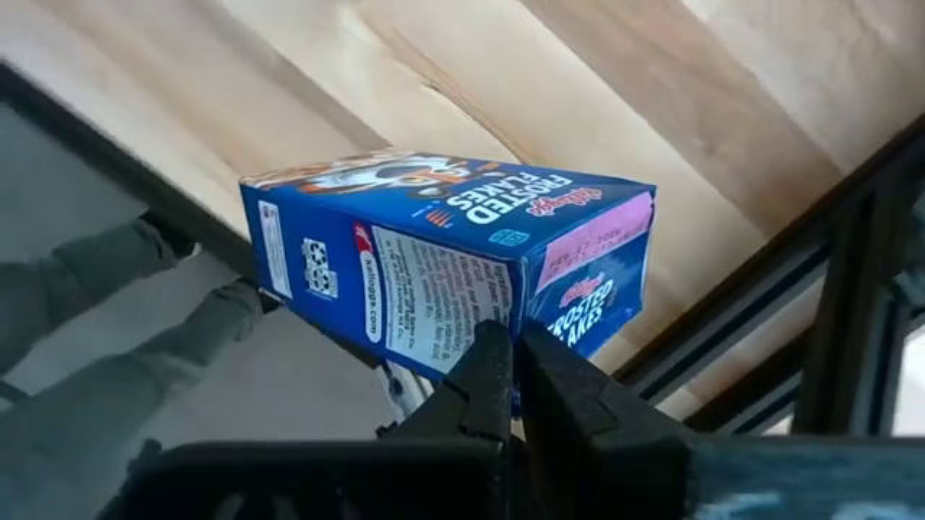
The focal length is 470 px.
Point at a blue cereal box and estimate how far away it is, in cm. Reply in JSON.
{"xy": [415, 244], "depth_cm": 11.5}
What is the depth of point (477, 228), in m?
0.113
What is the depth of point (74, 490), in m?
0.568
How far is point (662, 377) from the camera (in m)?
0.266
